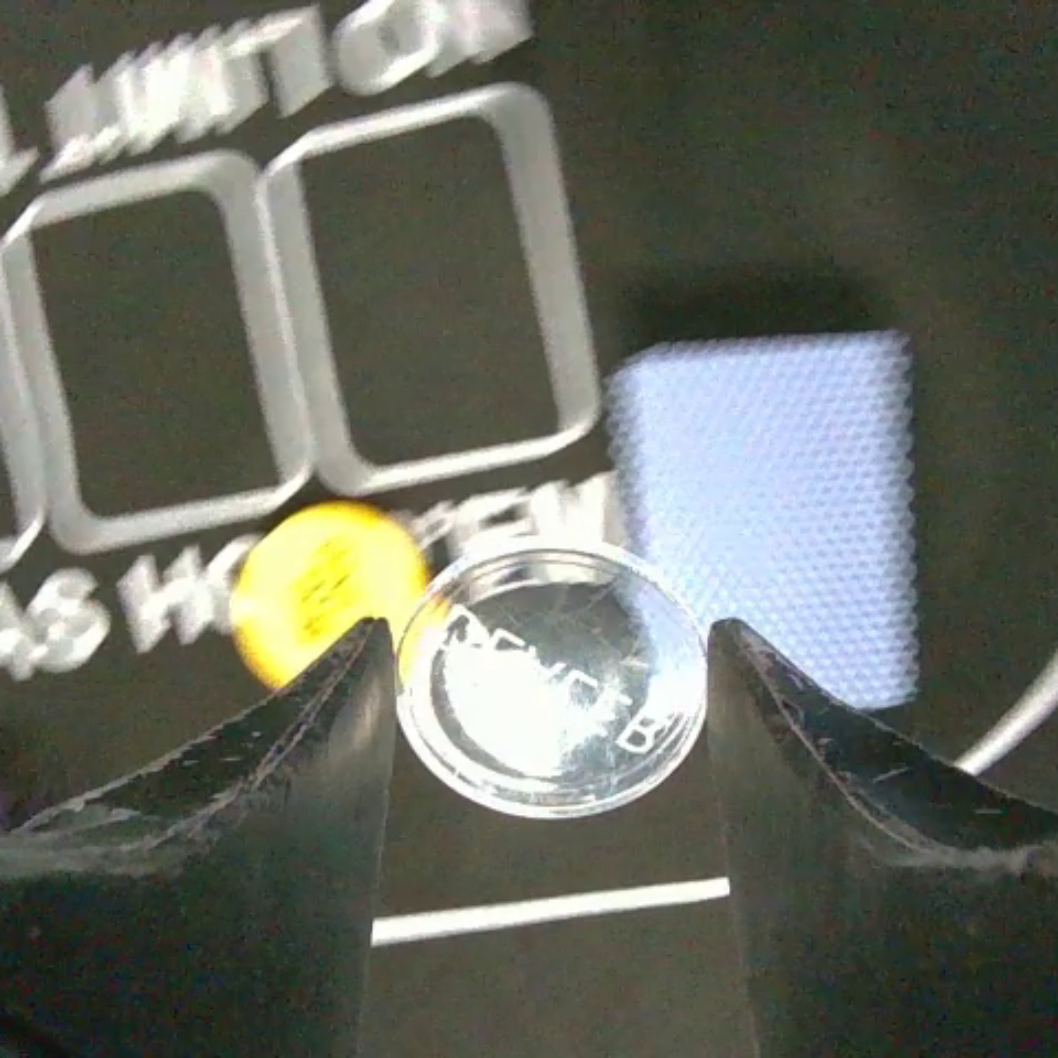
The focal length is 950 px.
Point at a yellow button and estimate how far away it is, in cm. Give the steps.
Location: (338, 571)
Opposite edges: (234, 622), (416, 544)
Span in the image = sqrt((416 - 234)^2 + (622 - 544)^2) = 198 px
True span ≈ 5.7 cm
Depth = focal length * true span / span in the image = 950 * 5.7 / 198 = 27.3 cm
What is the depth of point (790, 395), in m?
0.23
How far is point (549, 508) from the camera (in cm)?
25.4
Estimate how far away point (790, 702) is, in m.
0.10
